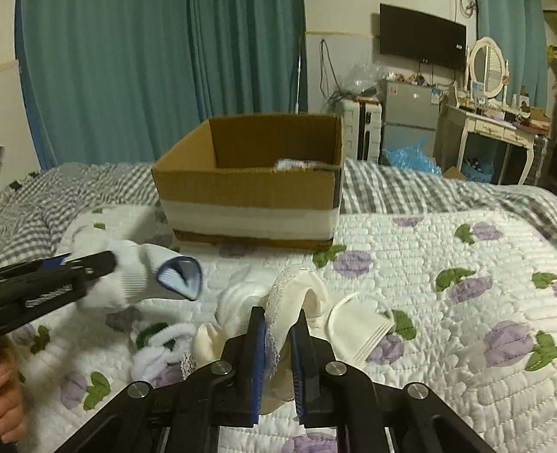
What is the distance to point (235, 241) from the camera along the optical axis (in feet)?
1.084

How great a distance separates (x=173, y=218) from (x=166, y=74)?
171.1cm

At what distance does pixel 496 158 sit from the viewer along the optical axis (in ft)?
5.624

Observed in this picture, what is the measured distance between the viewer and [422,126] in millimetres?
1540

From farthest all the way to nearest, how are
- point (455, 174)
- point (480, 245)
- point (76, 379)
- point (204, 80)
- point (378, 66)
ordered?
point (204, 80) > point (378, 66) > point (455, 174) > point (480, 245) > point (76, 379)

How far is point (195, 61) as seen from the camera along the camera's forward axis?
1811 millimetres

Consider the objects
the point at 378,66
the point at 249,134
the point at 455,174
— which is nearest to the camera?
the point at 249,134

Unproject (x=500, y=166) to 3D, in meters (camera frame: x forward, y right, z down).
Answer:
(1.741, 1.973, -0.578)

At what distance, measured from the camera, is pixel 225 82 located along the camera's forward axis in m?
1.972

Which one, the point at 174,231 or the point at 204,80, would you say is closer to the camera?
the point at 174,231

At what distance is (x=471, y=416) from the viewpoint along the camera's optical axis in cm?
10.8

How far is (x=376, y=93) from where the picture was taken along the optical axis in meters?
1.531

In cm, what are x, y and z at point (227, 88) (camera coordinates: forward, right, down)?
(199.9, -41.4, -115.1)

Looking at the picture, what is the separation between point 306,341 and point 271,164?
0.395 m

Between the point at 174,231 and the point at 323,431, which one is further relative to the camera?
the point at 174,231

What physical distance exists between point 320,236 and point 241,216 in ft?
0.301

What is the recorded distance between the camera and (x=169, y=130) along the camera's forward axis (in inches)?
66.63

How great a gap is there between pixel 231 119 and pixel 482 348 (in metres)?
0.440

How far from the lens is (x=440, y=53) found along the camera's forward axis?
57.16 inches

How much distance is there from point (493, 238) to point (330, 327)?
0.250 metres

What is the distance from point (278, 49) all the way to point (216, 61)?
503 mm

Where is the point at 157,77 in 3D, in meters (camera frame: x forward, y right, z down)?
(1.440, -0.782, -0.994)

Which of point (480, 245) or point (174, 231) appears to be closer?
point (480, 245)
